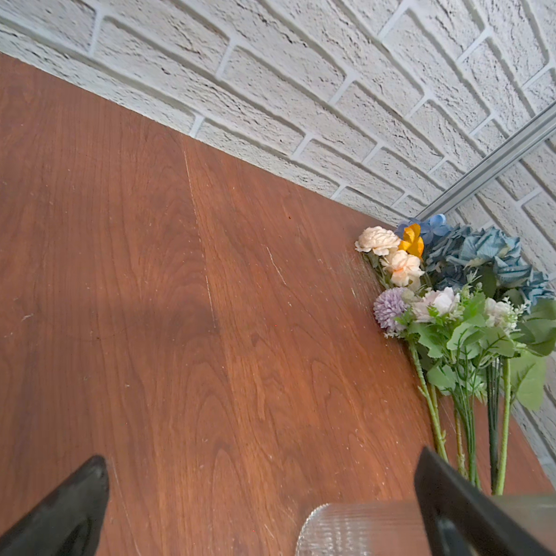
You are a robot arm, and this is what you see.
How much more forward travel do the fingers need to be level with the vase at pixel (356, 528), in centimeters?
6.9 cm.

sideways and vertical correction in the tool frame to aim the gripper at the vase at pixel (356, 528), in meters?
Right: 0.069 m / down: 0.168 m.

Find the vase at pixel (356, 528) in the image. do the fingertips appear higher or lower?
Higher.

